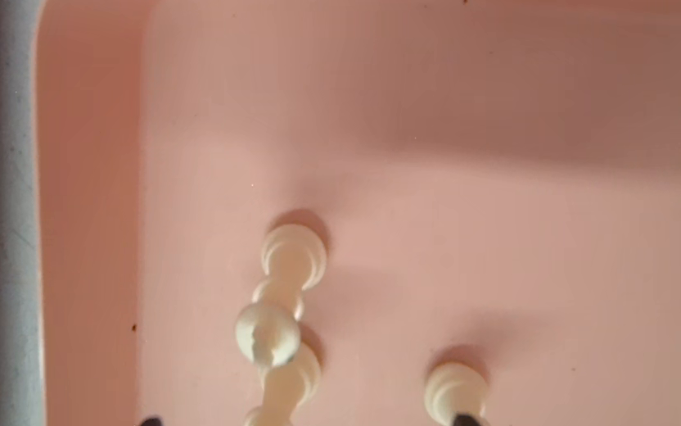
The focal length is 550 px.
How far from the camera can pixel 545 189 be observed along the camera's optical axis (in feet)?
0.50

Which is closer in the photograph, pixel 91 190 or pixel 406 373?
pixel 91 190

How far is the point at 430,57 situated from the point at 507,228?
0.05 m

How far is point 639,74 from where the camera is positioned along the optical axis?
143 mm

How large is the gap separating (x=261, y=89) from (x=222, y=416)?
9.6 cm

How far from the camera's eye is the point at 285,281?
0.15m

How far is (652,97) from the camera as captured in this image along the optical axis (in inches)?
5.70

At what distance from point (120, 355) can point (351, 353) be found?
67mm

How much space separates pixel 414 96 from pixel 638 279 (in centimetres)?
7.8

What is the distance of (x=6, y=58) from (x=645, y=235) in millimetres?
182

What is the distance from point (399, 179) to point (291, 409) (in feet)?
0.21

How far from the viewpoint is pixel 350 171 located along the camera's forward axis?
0.500 ft

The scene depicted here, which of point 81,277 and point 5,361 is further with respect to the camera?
point 5,361

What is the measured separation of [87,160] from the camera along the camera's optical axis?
5.05 inches

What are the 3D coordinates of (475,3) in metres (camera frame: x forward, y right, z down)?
(0.138, 0.034, -0.050)

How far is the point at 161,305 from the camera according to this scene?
0.545 ft

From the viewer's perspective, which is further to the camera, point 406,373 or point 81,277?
point 406,373

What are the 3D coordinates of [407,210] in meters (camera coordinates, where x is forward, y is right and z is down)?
(0.156, 0.018, -0.001)

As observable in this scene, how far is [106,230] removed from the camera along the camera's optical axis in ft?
0.47

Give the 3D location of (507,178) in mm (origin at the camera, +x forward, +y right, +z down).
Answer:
(152, 44, -10)

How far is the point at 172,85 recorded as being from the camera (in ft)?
0.48
